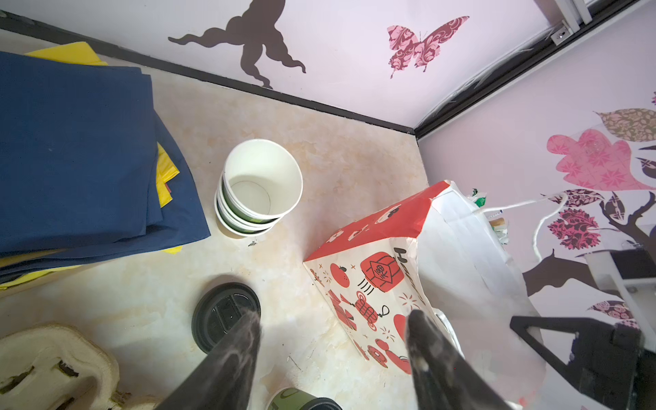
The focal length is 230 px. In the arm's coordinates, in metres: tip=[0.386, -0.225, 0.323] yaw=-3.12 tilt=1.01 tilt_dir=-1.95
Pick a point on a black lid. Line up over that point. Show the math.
Black lid: at (222, 306)
Spot straight below the gripper: (220, 314)
Gap right in the picture ≈ 0.000 m
Gap up in the picture ≈ 0.009 m
Picture right, in the arm's axes = (cos(yaw), sin(yaw)) = (cos(-3.12), sin(-3.12)) = (-1.000, -0.022)
Picture up, in the arm's axes = (-sin(yaw), cos(yaw)) = (0.022, -1.000)
Move = gap right × picture right + gap up × picture up = 0.000 × (-1.000, -0.022) + 0.009 × (0.022, -1.000) = (0.000, -0.009) m
New position = tip + move = (0.386, -0.225) + (0.000, -0.009) = (0.386, -0.234) m
Distance to move = √(0.000² + (-0.009)²) = 0.009 m
Already lined up (within 0.02 m)? 0.009 < 0.02, so yes
